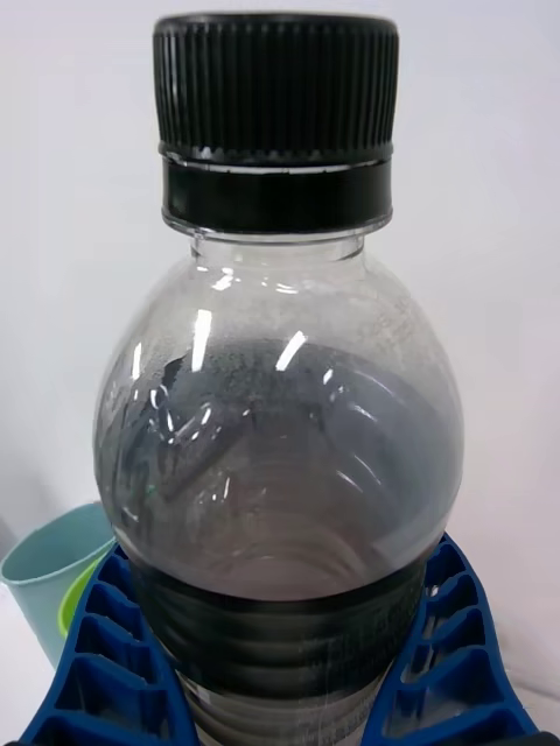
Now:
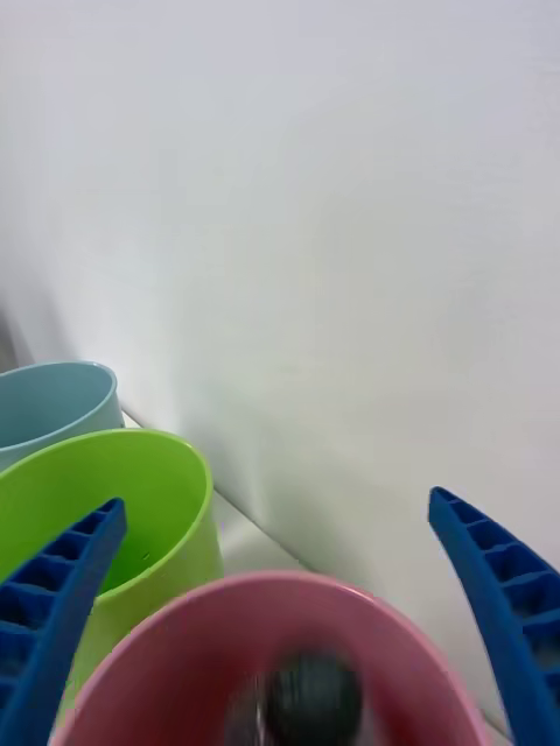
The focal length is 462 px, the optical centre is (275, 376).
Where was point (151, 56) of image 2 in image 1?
[122, 281]
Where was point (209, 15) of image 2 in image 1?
[160, 258]
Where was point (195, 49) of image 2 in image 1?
[153, 275]
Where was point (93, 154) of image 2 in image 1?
[80, 346]
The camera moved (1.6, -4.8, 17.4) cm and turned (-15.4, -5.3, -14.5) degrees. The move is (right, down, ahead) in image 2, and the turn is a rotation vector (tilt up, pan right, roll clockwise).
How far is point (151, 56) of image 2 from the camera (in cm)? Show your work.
Match in image 1: (122, 281)
Lens distortion: too large to triangulate
Estimated depth ≈ 39.2 cm
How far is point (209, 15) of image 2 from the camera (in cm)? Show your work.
Match in image 1: (160, 258)
Lens distortion: too large to triangulate
Estimated depth ≈ 32.3 cm
